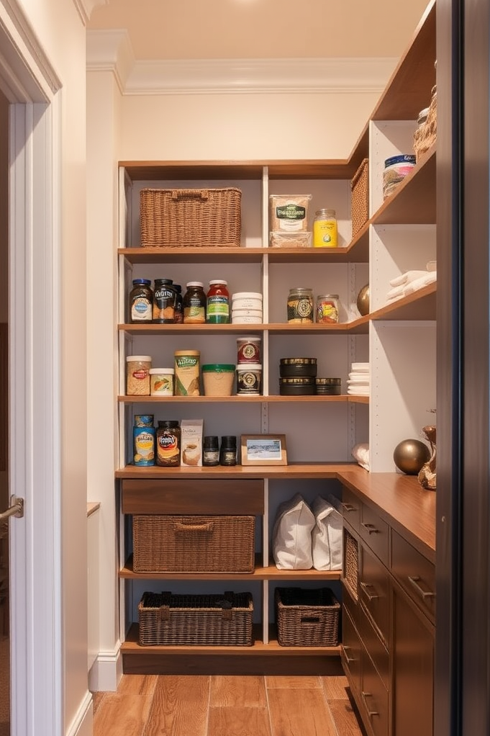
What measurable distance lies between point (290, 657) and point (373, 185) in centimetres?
202

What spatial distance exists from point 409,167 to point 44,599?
6.32 feet

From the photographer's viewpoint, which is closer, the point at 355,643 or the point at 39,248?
the point at 39,248

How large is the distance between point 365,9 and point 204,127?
903mm

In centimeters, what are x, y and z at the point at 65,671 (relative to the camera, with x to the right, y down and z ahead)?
(-54, 91, 214)

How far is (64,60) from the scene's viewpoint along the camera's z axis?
2.30 meters

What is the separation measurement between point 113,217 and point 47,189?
1056 millimetres

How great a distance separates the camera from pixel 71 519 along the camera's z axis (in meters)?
2.34

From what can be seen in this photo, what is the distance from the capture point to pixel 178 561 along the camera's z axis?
10.4 ft

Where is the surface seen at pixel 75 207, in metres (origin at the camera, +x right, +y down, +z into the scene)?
(-0.56, -0.52, 2.43)

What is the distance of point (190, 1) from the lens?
2927mm

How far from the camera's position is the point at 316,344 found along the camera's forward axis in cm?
362

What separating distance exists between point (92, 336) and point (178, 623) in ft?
4.29

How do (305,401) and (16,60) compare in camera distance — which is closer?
(16,60)

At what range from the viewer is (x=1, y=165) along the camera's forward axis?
3395 mm

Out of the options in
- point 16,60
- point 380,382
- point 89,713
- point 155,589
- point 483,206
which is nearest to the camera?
point 483,206

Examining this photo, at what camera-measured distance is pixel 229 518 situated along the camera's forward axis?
318 cm

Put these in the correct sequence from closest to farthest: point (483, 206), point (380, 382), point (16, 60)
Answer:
point (483, 206) < point (16, 60) < point (380, 382)

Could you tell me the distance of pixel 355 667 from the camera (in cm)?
269

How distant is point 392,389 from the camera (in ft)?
9.72

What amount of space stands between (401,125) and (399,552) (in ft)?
5.94

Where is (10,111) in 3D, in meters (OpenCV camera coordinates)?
(-0.68, -0.74, 2.16)

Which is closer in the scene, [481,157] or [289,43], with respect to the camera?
[481,157]
